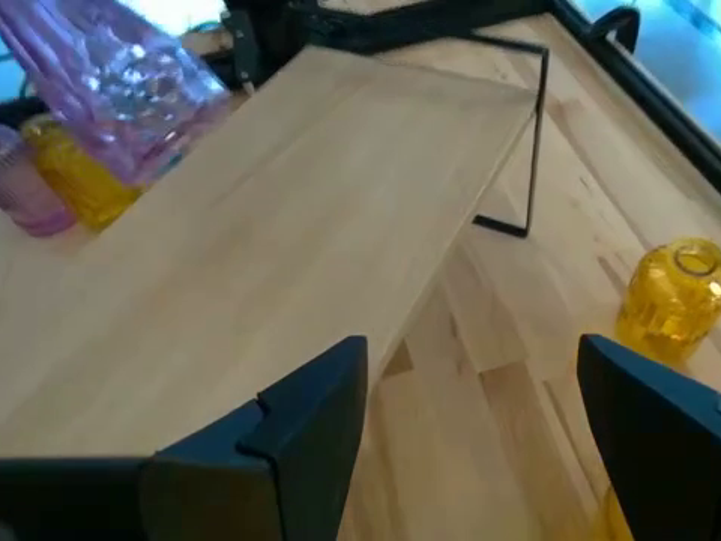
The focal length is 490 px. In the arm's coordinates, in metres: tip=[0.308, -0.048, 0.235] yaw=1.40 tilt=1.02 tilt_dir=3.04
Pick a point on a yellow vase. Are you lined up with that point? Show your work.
Yellow vase: pixel (681, 286)
Spot straight below the gripper: below the picture
Gap right in the picture ≈ 0.129 m
Gap up in the picture ≈ 0.126 m
Picture right, in the arm's axes = (cos(yaw), sin(yaw)) = (cos(1.40), sin(1.40)) = (0.170, 0.985)
Picture up, in the arm's axes = (-sin(yaw), cos(yaw)) = (-0.985, 0.170)
Move = gap right × picture right + gap up × picture up = 0.129 × (0.170, 0.985) + 0.126 × (-0.985, 0.170) = (-0.102, 0.148) m
Target = tip + move = (0.308, -0.048) + (-0.102, 0.148) = (0.206, 0.100) m
Distance to move = √((-0.102)² + 0.148²) = 0.180 m
Lined up (within 0.02 m)? 0.180 ≥ 0.02, so no
